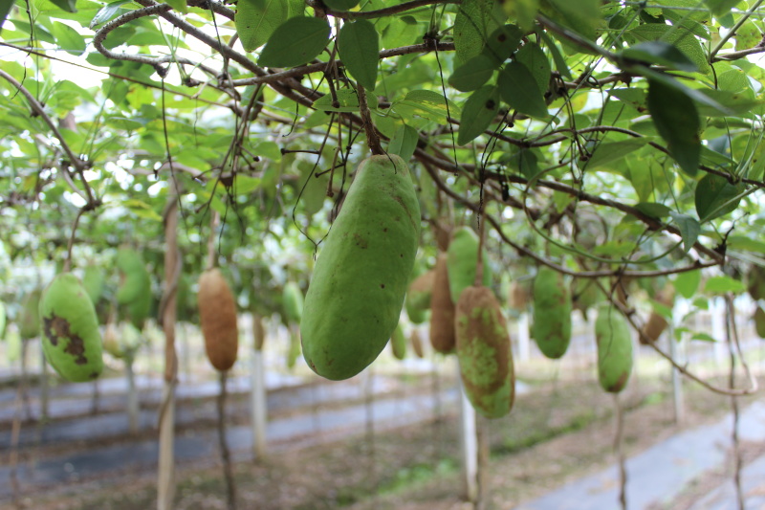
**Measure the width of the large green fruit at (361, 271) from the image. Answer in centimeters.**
6.5

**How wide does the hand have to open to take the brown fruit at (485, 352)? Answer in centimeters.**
5.7

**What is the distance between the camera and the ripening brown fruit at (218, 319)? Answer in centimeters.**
93.9

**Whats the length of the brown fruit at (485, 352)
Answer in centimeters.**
14.2

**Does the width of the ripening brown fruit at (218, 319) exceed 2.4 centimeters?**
Yes.

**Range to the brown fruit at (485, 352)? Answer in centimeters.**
71.3

